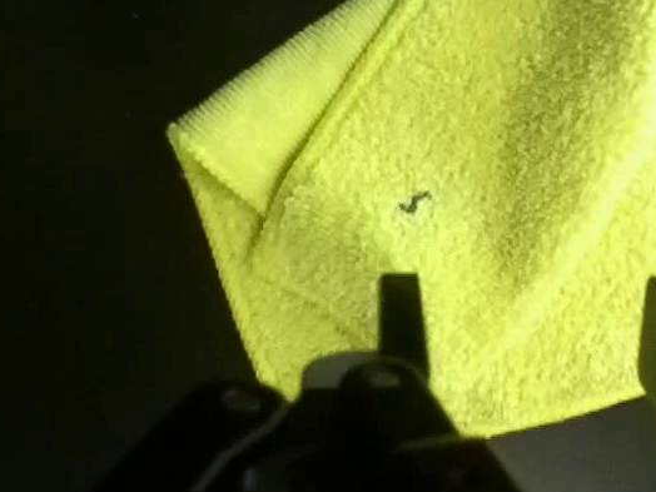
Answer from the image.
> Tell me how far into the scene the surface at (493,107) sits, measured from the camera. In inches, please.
~10.3 inches
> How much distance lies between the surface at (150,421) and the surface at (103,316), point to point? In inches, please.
~1.4 inches
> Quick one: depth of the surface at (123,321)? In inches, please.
~11.3 inches
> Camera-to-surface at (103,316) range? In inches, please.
~11.3 inches
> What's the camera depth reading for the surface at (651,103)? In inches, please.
~10.0 inches
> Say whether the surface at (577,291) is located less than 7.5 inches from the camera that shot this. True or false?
False
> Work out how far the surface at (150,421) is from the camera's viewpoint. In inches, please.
~11.5 inches
